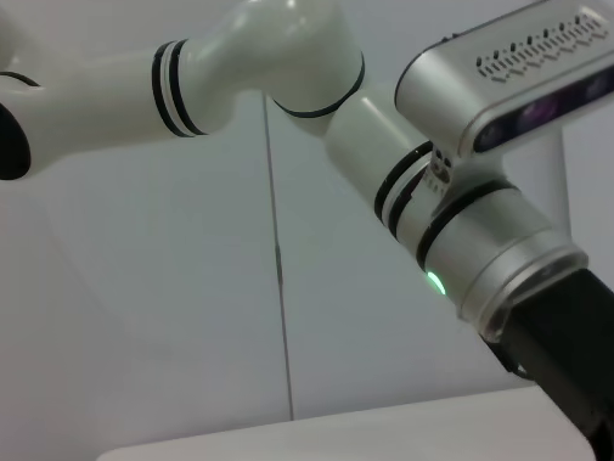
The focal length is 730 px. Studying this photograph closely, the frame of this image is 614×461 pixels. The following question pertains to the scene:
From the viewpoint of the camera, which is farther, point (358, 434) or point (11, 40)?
point (358, 434)

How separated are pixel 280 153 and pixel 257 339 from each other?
0.22m

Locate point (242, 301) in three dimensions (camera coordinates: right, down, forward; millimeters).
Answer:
(-76, 83, 861)

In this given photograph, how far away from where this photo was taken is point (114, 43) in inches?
31.66

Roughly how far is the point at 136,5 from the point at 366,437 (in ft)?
1.74

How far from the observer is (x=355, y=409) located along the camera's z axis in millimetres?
903

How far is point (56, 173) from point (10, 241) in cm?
8.8

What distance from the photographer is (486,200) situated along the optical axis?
0.40m

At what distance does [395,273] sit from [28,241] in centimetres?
42.7

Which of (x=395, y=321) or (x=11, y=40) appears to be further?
(x=395, y=321)

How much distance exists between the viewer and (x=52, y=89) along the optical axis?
1.520ft

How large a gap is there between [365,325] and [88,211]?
1.160 feet

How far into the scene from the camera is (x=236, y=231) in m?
0.85

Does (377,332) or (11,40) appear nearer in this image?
(11,40)

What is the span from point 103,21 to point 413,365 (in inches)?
21.43

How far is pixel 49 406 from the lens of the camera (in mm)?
806

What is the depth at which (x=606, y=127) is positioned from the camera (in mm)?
893

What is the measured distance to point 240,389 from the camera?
86.5 cm

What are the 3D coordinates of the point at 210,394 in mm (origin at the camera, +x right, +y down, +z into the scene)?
(-111, 190, 856)

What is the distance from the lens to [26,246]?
0.79m

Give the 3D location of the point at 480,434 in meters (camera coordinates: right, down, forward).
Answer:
(0.181, 0.213, 0.780)
